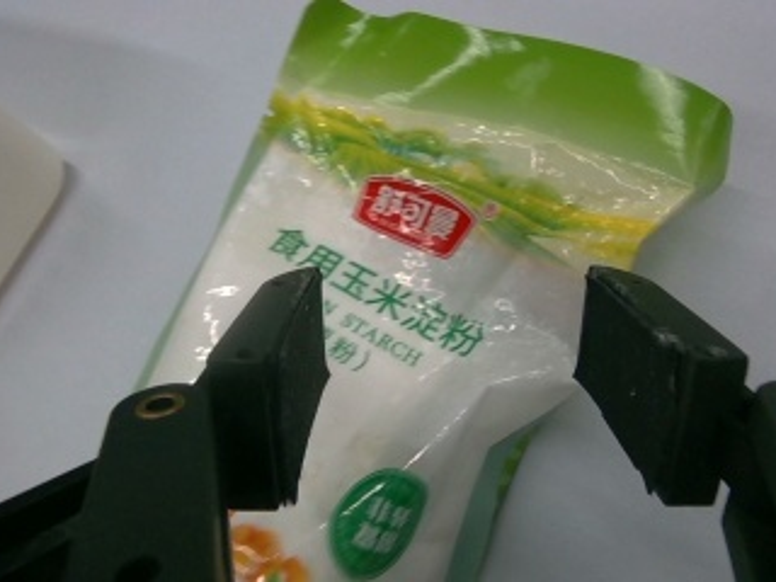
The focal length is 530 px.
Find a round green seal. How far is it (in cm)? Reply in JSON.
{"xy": [379, 510], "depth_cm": 14.2}
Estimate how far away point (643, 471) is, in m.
0.08
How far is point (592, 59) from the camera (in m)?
0.16
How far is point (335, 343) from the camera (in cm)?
16.1
